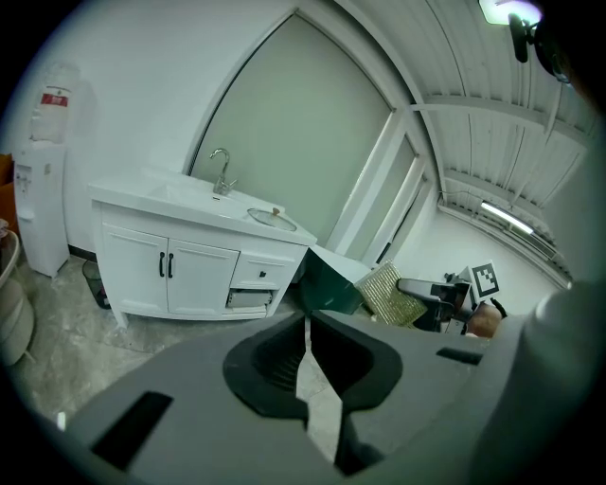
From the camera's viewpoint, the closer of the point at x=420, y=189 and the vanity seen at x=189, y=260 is the vanity seen at x=189, y=260.
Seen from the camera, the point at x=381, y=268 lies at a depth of 255 millimeters.
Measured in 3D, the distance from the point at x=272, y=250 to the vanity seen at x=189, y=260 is 371 millimeters.
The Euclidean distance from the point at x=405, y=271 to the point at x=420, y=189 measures 2205 millimeters.
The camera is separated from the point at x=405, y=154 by 1827 millimeters.
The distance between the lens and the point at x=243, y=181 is 1031 millimeters.
